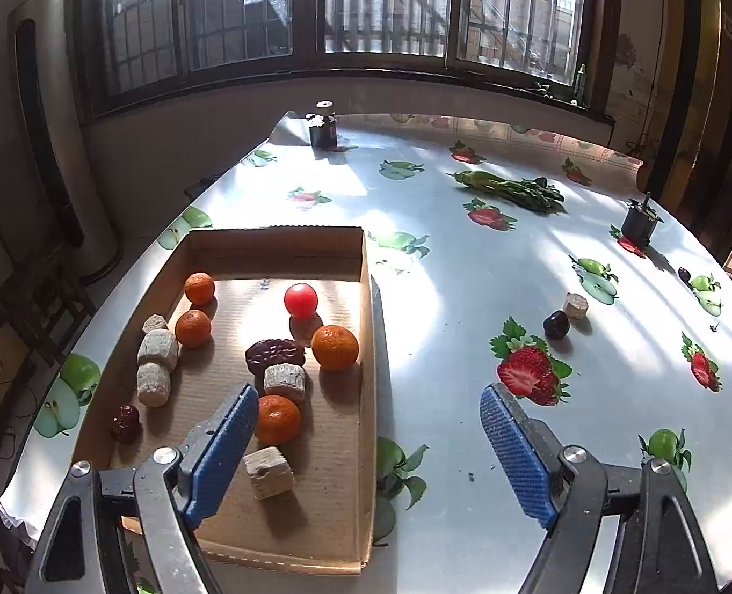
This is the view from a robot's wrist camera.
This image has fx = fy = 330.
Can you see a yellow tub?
no
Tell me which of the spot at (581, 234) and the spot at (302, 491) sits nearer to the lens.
spot at (302, 491)
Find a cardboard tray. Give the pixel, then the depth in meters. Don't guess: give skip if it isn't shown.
(369, 363), 0.22 m
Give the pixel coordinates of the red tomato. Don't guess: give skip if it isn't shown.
(300, 300)
